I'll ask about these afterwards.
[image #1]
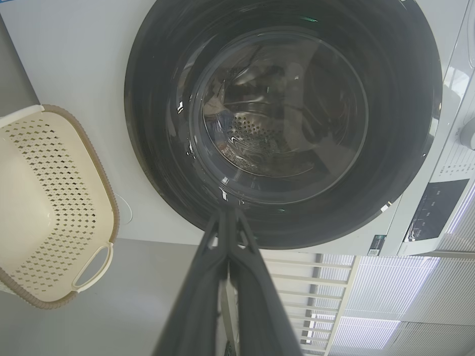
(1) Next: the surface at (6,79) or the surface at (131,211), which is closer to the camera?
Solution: The surface at (6,79)
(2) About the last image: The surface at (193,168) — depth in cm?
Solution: 48 cm
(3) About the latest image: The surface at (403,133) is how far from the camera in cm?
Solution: 37 cm
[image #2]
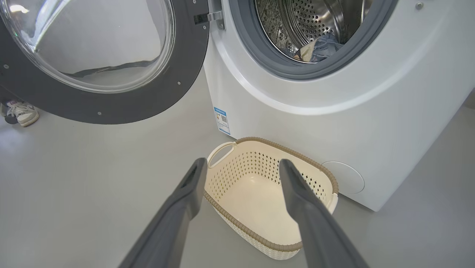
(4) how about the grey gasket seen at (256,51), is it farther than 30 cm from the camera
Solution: Yep
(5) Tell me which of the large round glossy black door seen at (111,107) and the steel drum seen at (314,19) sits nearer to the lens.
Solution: The large round glossy black door
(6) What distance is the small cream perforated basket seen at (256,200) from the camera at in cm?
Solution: 54 cm
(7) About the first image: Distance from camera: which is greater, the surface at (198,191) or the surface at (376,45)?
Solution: The surface at (198,191)
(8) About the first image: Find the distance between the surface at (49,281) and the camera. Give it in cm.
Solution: 43 cm
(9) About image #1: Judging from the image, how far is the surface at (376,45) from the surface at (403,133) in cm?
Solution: 13 cm
